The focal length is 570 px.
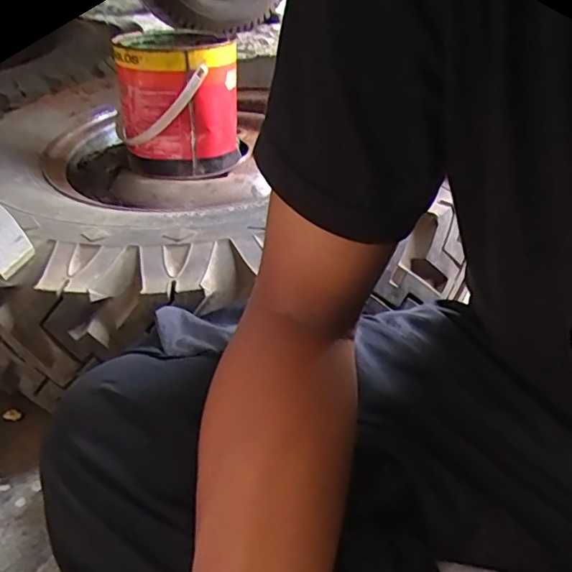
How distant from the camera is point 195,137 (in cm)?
68.7

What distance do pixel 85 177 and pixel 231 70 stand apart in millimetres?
250

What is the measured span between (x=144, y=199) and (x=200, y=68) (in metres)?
0.18

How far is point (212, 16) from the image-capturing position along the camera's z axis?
181.6cm

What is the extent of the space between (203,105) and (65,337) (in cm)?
31.3

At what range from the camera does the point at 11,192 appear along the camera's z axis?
0.59m

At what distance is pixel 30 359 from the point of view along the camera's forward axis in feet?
1.75

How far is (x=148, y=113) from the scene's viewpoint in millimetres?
660

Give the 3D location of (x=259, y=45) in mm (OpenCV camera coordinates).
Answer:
(-90, -802, 1889)

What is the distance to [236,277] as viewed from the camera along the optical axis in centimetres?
51.6

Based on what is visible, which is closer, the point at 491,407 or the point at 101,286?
the point at 491,407

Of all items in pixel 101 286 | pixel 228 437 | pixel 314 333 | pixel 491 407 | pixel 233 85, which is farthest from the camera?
pixel 233 85

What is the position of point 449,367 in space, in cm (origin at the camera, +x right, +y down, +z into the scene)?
(11.9, 5.9, 41.1)

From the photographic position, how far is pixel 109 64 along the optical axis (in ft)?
3.51

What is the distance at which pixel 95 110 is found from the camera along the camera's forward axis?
0.85m

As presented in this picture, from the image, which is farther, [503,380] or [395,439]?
[503,380]

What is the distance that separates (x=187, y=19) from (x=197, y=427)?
170.1cm

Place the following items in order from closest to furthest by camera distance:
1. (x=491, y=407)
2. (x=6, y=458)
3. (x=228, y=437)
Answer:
(x=228, y=437) → (x=491, y=407) → (x=6, y=458)

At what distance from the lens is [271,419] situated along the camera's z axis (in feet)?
1.00

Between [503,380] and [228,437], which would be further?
[503,380]

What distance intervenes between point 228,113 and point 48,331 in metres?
0.35

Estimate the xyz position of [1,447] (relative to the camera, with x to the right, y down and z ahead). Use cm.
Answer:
(-30.9, 17.5, 61.5)

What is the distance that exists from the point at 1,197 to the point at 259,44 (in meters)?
1.50
